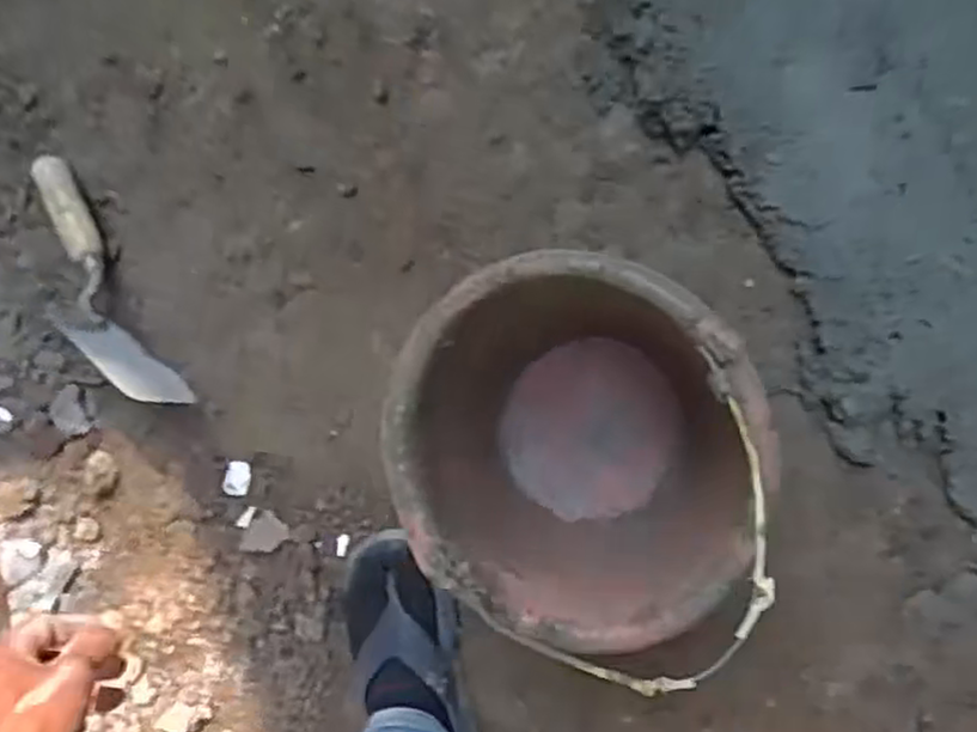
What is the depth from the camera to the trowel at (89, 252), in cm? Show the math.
Opposite edges: (36, 157), (172, 404)
Real size parallel to the image plane ≈ 28.2 cm
Size in pixels = √((172 − 36)² + (404 − 157)²) = 282 px
Focal length ≈ 840 px
Distance = focal length × real size / size in pixels = 840 × 28.2 / 282 = 84.0 cm
